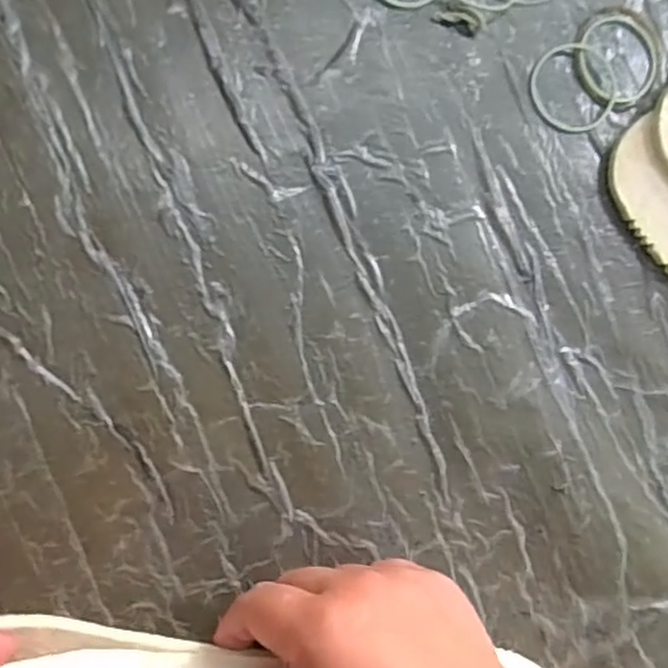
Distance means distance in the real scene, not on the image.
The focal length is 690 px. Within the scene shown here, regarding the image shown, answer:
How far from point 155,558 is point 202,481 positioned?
39 mm

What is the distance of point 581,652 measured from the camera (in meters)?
0.33

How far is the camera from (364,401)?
1.037 feet

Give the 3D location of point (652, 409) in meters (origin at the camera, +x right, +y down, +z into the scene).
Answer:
(0.157, 0.037, 0.336)

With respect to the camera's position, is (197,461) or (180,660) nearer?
(180,660)

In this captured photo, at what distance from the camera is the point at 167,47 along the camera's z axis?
30.6 centimetres

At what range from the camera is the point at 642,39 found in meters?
0.33

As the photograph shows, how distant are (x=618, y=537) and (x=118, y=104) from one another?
307mm

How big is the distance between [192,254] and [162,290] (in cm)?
2.1

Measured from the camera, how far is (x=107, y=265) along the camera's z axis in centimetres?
30.2

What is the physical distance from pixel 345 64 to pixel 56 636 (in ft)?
0.90

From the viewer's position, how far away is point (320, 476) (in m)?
0.31

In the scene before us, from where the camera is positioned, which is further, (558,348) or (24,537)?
(558,348)

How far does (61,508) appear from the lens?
11.63 inches

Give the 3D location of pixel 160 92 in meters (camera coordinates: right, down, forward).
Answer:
(-0.076, -0.106, 0.305)

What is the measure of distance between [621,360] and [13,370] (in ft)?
0.92

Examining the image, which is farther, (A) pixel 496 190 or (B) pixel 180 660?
(A) pixel 496 190

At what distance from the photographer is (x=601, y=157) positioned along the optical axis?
0.33 m

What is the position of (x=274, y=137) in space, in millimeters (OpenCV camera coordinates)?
(-27, -89, 313)

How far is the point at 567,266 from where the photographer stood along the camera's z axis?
13.07 inches

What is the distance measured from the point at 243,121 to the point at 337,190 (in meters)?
0.05
